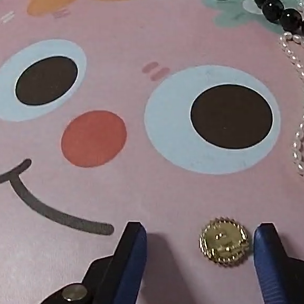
Quick one: is the gold round brooch at pixel (222, 243) under 3.2 cm wide? Answer yes or no.
yes

Say the depth of the gold round brooch at pixel (222, 243). Use centimetres. Round it.
13 cm

